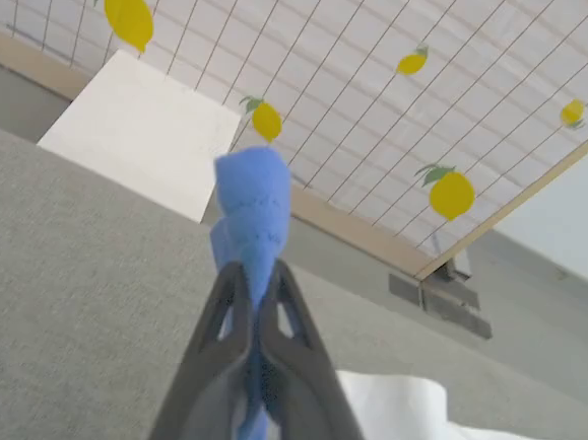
The spot at pixel <138, 275> lies at roughly 29.4 cm from the camera.
The spot at pixel <480, 306> sits 109.7 cm from the camera.
The spot at pixel <363, 107> has a depth from the camera of 79.8 cm.
In camera coordinates, the spot at pixel <59, 242> has a depth of 28.1 cm.
The spot at pixel <144, 116> appears at a camera distance of 71.5 cm.
In camera coordinates, the spot at pixel <585, 111> has a depth of 76.1 cm.
The z-distance from the camera to the spot at pixel <372, 121> is 81.1 cm.
